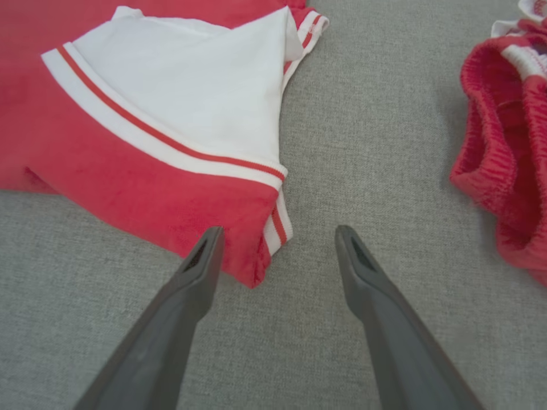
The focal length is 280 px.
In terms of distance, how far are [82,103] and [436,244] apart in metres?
0.187

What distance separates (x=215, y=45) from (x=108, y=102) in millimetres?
62

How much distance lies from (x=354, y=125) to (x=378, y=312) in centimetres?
11.2

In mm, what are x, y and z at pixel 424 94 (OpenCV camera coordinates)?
(91, -67, 162)

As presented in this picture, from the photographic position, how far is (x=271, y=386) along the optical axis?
0.114 meters

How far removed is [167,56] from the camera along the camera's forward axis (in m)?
0.151

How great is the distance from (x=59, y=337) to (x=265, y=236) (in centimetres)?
10.1

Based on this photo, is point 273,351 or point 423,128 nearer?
point 273,351

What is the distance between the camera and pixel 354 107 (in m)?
0.158

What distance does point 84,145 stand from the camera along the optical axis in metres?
0.136

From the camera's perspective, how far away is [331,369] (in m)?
0.114

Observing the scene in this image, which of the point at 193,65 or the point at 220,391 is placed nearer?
the point at 220,391

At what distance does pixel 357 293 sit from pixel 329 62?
0.489ft

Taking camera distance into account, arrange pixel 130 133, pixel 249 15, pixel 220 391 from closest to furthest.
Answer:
pixel 220 391 → pixel 130 133 → pixel 249 15

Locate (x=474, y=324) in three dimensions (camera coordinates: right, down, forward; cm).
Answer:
(8.8, 5.3, 11.6)

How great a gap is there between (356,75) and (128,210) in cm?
14.7

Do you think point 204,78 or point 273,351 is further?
point 204,78

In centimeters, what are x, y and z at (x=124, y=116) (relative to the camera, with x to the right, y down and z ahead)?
(-7.3, -4.4, 14.0)

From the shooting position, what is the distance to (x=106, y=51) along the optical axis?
0.153 meters

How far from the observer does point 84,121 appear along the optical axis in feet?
0.462

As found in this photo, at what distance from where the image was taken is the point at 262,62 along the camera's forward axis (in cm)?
14.5

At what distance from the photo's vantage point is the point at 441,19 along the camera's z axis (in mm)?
196

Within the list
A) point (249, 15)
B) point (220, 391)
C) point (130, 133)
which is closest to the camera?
point (220, 391)
